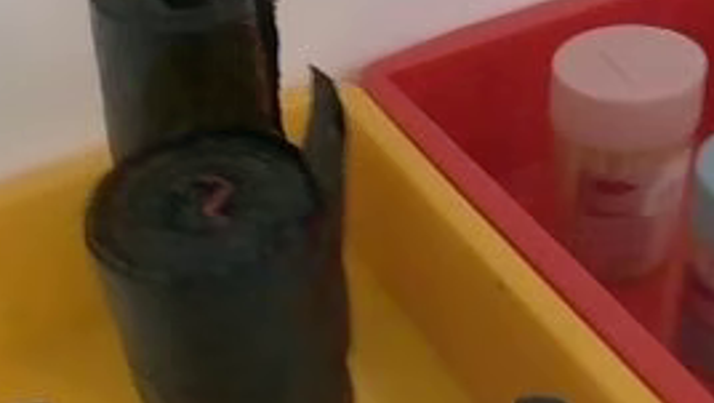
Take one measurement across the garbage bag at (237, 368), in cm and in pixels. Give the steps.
Real size ≈ 4.1 cm
Opposite edges: (133, 374), (346, 363)
Apparent size = √((346 − 133)² + (374 − 363)²) = 213 px
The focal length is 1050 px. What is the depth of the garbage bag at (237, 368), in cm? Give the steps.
Depth = focal length × real size ÷ apparent size = 1050 × 4.1 ÷ 213 = 20.2 cm
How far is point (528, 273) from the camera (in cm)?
30.4
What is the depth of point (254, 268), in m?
0.177
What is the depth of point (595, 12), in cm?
41.7
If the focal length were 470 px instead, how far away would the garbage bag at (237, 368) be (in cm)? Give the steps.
Depth = focal length × real size ÷ apparent size = 470 × 4.1 ÷ 213 = 9.0 cm
